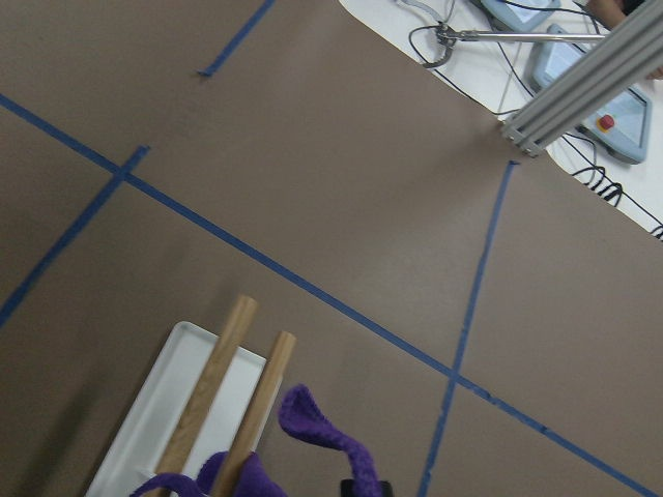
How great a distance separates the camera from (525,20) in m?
1.011

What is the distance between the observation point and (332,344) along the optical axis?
19.32 inches

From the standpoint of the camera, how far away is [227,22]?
0.591 metres

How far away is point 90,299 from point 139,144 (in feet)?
0.547

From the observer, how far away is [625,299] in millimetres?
696

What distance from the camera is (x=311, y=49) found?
2.070 ft

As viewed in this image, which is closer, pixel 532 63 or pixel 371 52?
pixel 371 52

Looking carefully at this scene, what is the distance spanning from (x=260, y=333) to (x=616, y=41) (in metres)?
0.518

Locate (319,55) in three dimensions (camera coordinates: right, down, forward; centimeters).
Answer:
(-1.6, -25.8, 63.3)

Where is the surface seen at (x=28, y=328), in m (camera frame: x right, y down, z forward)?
(-0.247, 0.063, 0.391)

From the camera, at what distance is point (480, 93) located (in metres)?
0.911

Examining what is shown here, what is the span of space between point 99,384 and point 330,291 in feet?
0.764

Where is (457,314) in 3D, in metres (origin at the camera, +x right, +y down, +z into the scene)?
(0.148, 0.074, 0.567)

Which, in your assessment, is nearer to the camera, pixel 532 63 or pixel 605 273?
pixel 605 273

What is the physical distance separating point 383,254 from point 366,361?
0.128 m

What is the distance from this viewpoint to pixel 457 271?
591 mm

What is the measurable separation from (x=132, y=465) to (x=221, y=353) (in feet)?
0.498

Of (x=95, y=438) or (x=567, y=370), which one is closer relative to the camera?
(x=95, y=438)

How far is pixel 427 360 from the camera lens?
528 millimetres

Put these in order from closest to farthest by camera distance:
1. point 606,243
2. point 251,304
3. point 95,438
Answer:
point 251,304
point 95,438
point 606,243

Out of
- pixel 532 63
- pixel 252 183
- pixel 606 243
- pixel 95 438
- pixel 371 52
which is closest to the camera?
pixel 95 438

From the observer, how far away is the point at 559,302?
0.641 m

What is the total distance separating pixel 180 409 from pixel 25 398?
0.118 metres
